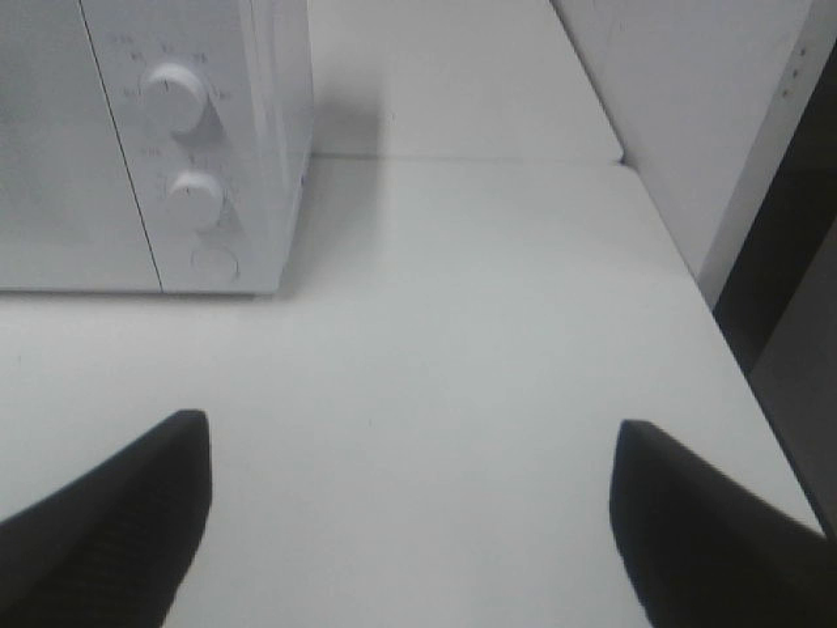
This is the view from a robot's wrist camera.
To be in the horizontal centre of the wrist-camera image, the microwave at column 158, row 117 would need to be nudged to the right.
In order to be centred horizontally, the round button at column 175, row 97 would have to be shifted to the right.
